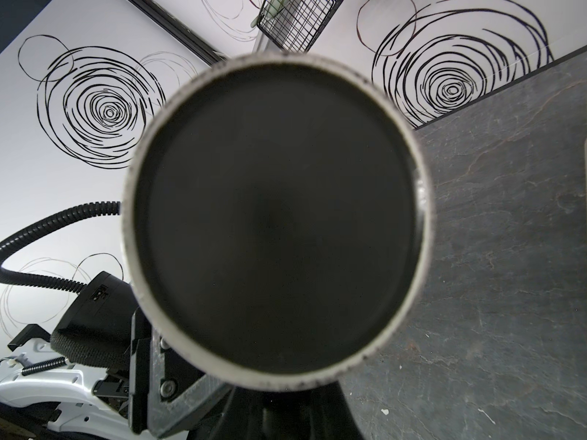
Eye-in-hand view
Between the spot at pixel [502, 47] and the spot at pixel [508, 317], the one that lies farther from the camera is the spot at pixel [502, 47].
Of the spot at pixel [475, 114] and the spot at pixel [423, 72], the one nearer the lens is the spot at pixel [475, 114].
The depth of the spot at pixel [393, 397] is 12.5 inches.
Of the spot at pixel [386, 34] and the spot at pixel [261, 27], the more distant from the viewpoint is the spot at pixel [386, 34].
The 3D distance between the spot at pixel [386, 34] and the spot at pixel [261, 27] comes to 11.0 inches.
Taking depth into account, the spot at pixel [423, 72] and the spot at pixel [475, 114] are 5.8 inches apart.
